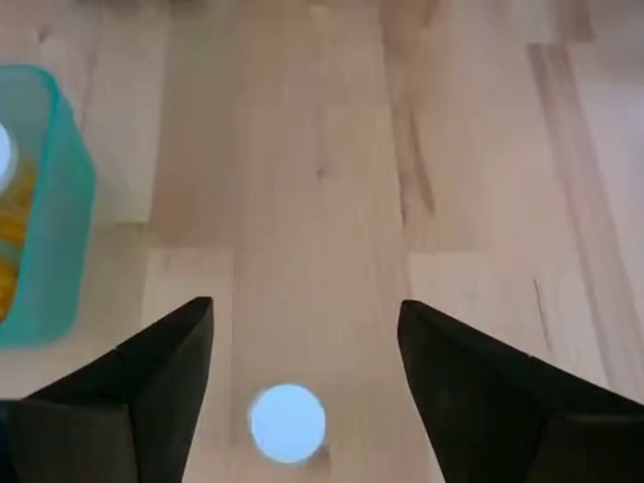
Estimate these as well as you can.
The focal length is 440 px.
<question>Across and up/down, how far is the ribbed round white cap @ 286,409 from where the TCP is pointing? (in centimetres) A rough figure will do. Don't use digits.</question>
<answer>Zero centimetres left; five centimetres down.</answer>
